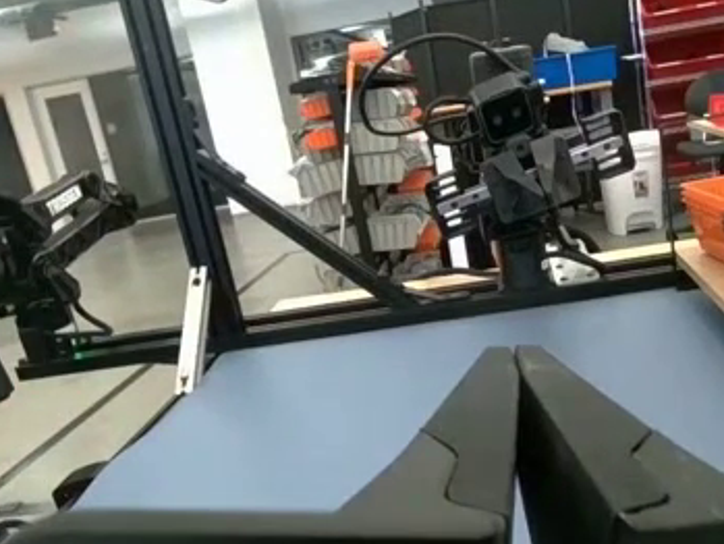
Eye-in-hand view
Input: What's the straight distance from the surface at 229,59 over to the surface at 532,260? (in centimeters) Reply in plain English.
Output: Straight-line distance, the surface at 229,59 to the surface at 532,260: 450.5 centimeters.
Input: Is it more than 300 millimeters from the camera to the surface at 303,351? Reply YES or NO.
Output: YES
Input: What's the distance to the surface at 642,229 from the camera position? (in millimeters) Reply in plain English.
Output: Looking through the camera, the surface at 642,229 is about 3314 millimeters away.
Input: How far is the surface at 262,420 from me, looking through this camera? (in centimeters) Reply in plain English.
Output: The surface at 262,420 appears at a camera distance of 59.5 centimeters.
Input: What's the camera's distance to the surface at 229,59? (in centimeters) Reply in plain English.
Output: Along the camera's viewing axis, the surface at 229,59 is 483.0 centimeters out.
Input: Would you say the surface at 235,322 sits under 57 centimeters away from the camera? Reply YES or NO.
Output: NO
